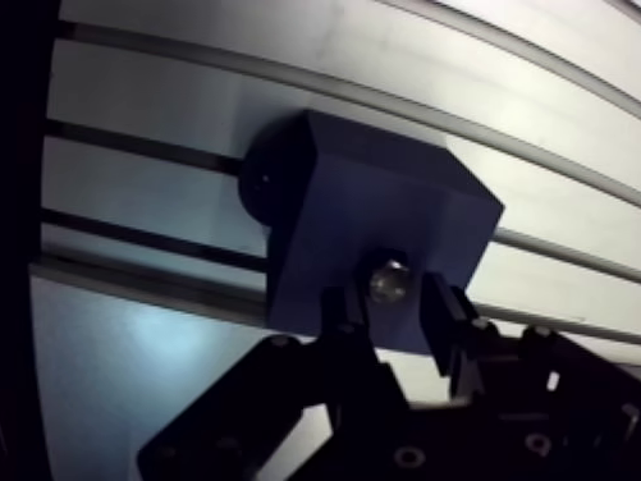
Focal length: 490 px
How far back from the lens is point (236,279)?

About 0.264 m.

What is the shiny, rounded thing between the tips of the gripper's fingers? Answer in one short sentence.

It looks like a small silver metal knob or bolt head.

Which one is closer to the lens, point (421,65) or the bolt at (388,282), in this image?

The bolt at (388,282), by the look of it.

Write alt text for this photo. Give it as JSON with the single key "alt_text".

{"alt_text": "A black robot gripper reaching toward a dark blue block with a shiny metal piece on its face, above a grooved silver surface."}

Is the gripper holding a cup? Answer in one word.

No

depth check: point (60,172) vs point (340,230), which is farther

Point (60,172) is more distant.

